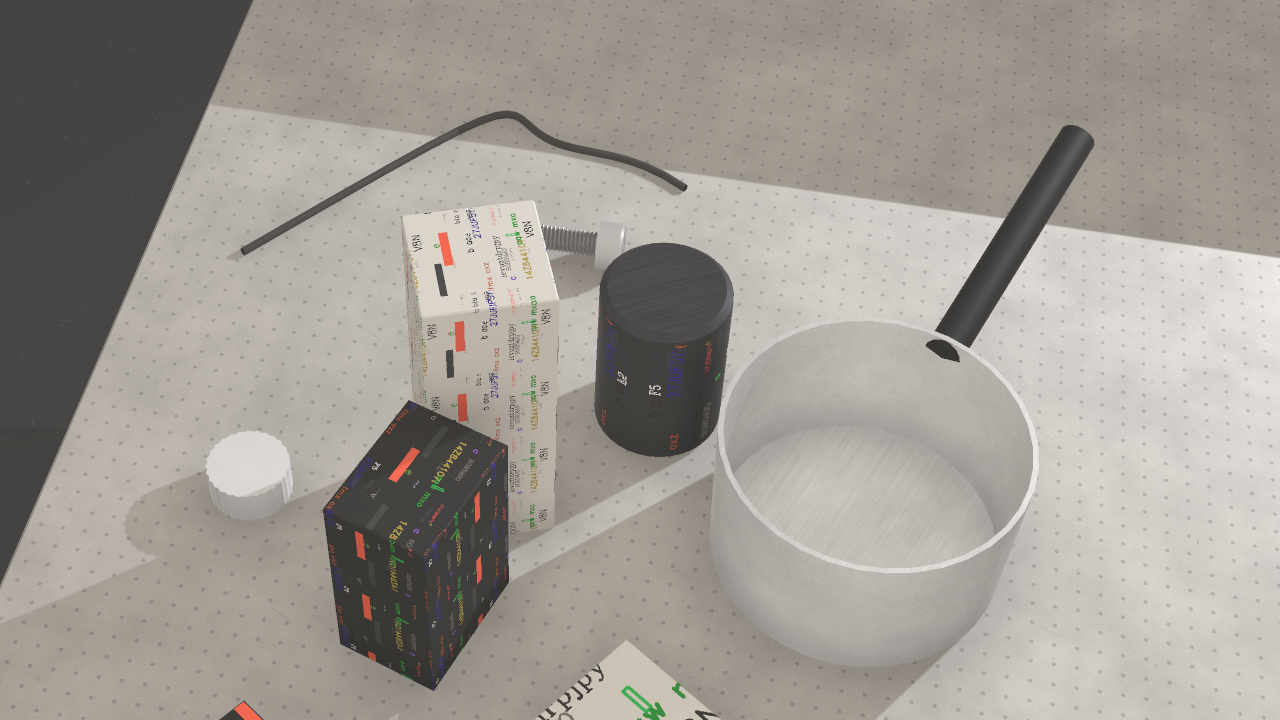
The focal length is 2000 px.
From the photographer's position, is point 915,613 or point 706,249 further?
point 706,249

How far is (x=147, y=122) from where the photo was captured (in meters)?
2.598

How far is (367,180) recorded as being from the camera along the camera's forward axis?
128.4 cm

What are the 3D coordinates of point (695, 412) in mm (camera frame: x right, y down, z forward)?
(31, 30, 1130)

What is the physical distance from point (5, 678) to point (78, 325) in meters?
1.385

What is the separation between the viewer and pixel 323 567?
1099 millimetres

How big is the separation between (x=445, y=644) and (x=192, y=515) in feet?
0.588

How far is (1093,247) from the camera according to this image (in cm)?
128.2

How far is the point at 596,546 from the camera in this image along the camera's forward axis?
1117 millimetres

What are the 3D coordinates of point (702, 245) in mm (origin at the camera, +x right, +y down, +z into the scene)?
(40, -73, 1267)

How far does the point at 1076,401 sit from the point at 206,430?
1.690ft

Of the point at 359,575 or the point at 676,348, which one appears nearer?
the point at 359,575

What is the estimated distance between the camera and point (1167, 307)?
125.2cm

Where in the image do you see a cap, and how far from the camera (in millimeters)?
[249,475], 1109 millimeters

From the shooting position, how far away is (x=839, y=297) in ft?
4.083

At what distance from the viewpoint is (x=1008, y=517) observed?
109.9cm

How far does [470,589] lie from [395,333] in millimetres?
225

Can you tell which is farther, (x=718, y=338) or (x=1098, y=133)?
(x=1098, y=133)
